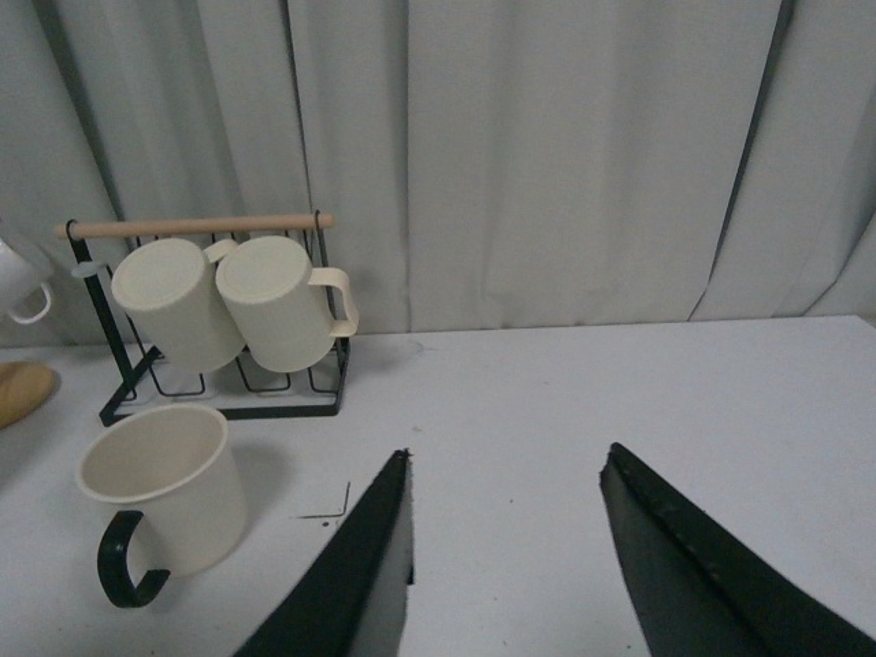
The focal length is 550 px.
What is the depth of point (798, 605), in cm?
6.2
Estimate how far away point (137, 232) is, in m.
0.487
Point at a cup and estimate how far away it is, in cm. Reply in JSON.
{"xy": [159, 472], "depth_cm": 40.9}
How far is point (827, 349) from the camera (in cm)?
60.3
